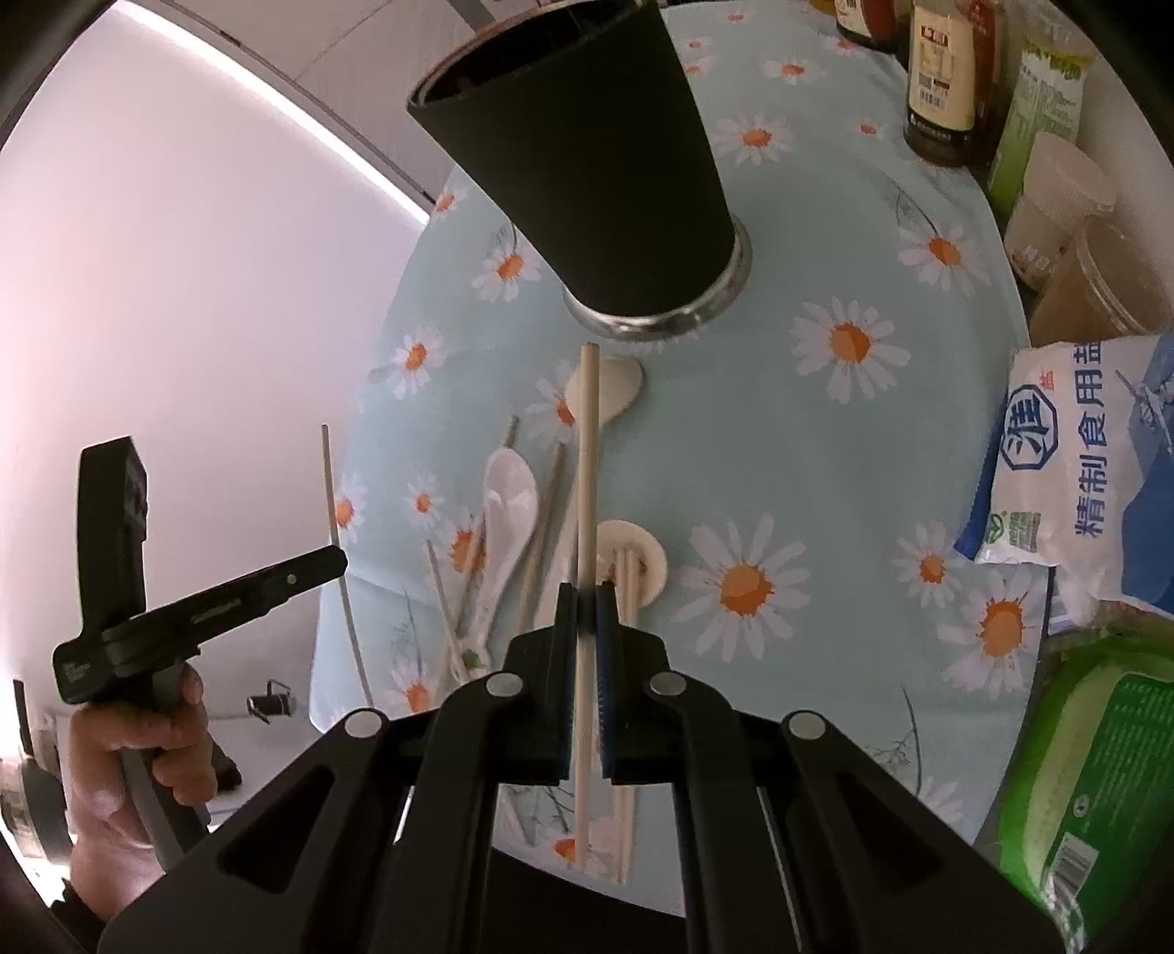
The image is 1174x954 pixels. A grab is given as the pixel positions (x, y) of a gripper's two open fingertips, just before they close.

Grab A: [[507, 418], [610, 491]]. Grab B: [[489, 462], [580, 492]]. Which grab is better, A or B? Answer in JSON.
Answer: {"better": "B", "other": "slips"}

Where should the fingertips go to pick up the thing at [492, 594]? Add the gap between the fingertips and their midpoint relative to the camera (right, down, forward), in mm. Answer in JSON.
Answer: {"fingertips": [[465, 492], [561, 571]], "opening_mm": 80, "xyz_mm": [-40, 23, 244]}

